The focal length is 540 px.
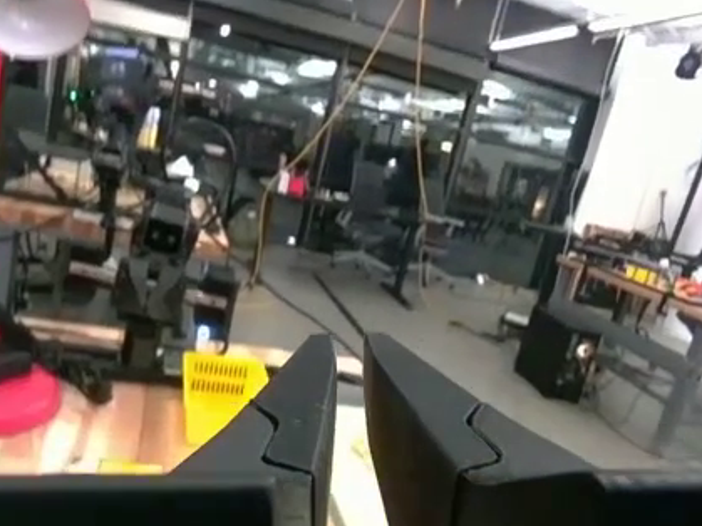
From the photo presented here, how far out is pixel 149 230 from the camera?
597mm

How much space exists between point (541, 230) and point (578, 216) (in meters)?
0.378

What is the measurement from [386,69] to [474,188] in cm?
136.9

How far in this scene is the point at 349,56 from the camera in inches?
177.51

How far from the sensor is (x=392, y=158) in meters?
4.834

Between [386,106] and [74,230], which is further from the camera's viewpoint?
[386,106]

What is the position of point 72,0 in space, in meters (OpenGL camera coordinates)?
(-0.322, 0.304, -0.609)

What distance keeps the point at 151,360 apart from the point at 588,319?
326.0 cm

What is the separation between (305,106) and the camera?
176.34 inches

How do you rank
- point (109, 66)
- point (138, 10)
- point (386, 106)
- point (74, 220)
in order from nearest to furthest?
point (74, 220) → point (109, 66) → point (138, 10) → point (386, 106)

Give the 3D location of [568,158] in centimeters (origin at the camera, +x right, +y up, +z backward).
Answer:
(205.0, 98.9, -534.8)

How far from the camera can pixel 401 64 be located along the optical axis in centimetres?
468.6

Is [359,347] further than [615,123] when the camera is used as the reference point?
No

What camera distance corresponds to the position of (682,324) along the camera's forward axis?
326.0cm

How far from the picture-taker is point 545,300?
3.837 metres

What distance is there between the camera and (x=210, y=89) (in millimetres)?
4224

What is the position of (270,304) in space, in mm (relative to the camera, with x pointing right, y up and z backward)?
(-579, -294, -3881)

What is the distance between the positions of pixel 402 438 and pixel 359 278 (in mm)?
5034

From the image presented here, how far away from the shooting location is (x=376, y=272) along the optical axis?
5.141m

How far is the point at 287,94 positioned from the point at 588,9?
237.8 cm

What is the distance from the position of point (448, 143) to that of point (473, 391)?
2.524m

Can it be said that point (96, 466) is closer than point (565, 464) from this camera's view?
No

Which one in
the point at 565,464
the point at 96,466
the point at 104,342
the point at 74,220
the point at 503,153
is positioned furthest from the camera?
the point at 503,153
